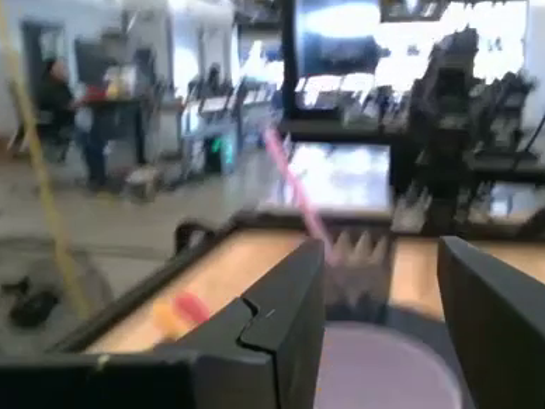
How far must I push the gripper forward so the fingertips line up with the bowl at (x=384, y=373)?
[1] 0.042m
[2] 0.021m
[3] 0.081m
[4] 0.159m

4

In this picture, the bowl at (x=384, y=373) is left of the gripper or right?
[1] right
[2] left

1

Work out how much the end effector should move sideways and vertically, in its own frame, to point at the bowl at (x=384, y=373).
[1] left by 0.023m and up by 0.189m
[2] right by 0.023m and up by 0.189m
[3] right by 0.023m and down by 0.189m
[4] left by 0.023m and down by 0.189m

3

